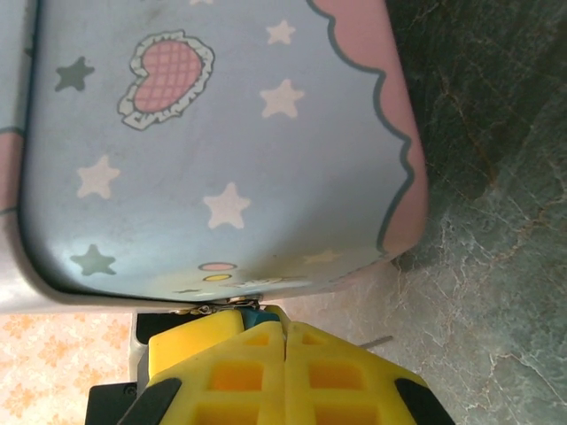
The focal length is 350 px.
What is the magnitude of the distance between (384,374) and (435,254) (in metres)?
0.08

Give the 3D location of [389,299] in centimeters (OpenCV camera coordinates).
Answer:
(5.6, 4.9, 18.8)

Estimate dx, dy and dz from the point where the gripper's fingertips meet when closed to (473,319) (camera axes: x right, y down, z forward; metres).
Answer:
(0.066, 0.004, 0.029)

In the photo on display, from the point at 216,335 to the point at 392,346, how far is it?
0.13 m

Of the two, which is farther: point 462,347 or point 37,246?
point 462,347

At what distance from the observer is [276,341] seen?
0.260ft

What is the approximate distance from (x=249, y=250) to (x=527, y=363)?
99mm

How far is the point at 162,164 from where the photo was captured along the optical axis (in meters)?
0.05

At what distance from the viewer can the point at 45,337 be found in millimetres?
692

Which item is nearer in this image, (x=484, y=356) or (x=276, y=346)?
(x=276, y=346)

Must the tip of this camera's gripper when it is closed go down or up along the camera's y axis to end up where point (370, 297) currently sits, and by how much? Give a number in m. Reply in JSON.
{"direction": "down", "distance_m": 0.020}

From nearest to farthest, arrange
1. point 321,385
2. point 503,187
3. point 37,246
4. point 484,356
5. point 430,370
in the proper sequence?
point 37,246 < point 321,385 < point 503,187 < point 484,356 < point 430,370

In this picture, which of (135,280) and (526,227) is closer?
(135,280)

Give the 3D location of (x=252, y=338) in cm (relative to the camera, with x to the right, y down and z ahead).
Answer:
(-0.8, 3.0, 8.0)

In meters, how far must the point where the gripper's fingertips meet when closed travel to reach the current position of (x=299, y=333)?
0.01

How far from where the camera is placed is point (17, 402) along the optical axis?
0.65 meters

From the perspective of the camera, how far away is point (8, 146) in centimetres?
5.0

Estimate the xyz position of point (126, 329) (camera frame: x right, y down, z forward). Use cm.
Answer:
(-33.2, 24.8, 71.0)

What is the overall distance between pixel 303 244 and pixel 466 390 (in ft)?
0.41

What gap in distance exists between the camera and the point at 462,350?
13.3 centimetres

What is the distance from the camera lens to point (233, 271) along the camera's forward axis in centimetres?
6.2

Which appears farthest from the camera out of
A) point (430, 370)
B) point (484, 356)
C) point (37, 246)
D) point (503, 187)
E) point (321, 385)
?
point (430, 370)

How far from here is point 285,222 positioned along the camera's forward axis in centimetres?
5.2

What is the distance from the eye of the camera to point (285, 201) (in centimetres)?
5.1

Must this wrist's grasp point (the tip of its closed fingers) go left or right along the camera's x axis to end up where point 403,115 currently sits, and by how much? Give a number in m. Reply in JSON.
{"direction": "right", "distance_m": 0.018}

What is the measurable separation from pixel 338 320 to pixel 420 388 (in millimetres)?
250

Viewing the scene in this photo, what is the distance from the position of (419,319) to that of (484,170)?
0.09m
